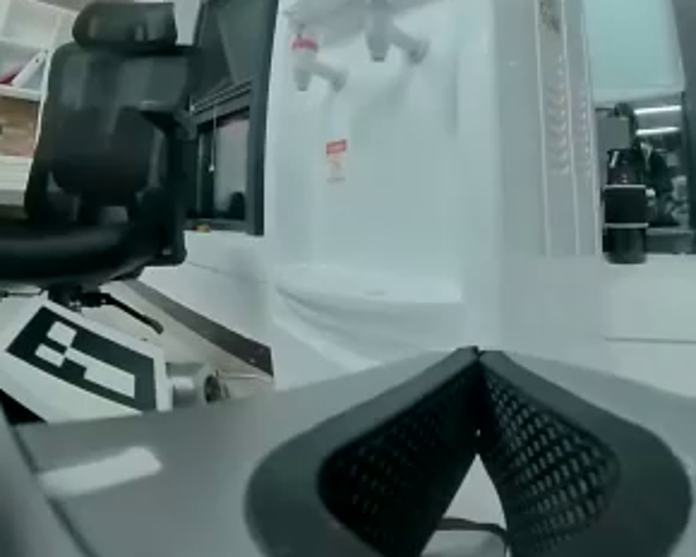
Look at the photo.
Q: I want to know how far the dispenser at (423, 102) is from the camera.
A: 26.0 cm
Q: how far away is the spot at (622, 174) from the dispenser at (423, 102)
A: 56.7 cm
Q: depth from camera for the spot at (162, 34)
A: 99.4 cm
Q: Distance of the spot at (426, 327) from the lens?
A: 24.6 cm
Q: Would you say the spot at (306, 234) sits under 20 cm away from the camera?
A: no
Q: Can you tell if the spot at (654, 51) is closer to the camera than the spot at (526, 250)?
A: no
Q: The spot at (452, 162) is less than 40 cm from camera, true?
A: yes
